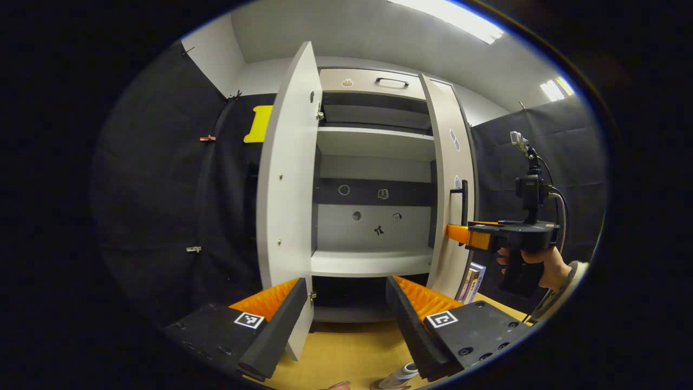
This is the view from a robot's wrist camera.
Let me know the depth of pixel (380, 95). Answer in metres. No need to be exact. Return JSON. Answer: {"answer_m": 0.48}
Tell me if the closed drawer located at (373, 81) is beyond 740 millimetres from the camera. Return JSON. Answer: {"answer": false}
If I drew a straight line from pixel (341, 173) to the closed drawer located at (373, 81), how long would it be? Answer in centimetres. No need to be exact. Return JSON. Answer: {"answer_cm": 44}
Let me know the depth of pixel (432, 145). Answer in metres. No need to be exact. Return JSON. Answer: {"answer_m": 0.52}
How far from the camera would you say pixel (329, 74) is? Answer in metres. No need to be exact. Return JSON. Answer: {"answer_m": 0.47}
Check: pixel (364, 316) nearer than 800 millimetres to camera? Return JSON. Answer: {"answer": true}
